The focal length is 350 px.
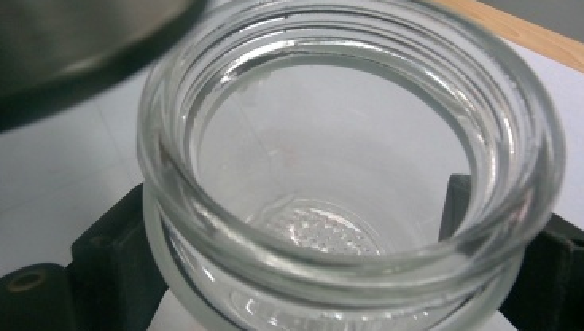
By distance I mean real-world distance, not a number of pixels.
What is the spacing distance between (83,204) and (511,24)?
482 millimetres

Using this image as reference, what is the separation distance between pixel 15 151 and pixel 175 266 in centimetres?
28.2

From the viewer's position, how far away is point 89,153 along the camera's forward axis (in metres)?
0.270

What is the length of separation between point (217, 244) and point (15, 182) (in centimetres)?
26.2

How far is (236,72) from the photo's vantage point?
0.490ft

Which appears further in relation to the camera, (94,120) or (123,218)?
(94,120)

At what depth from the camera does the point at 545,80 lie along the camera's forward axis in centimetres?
32.0

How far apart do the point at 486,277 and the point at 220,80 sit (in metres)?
0.117

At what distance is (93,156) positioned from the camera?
267 mm

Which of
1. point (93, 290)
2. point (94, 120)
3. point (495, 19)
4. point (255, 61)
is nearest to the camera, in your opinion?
point (93, 290)

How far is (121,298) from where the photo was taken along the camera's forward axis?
6.5 centimetres

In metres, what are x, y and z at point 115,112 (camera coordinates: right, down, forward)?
(-0.156, -0.047, 0.302)

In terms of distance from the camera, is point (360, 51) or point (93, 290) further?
point (360, 51)

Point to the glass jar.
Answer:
(352, 172)

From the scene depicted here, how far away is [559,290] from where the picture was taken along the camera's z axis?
2.66 inches

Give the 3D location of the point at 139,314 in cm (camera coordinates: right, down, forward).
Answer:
(-3.2, 3.1, 7.1)

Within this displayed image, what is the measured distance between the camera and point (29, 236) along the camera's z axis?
0.724 feet

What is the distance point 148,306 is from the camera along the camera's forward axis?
0.244 ft
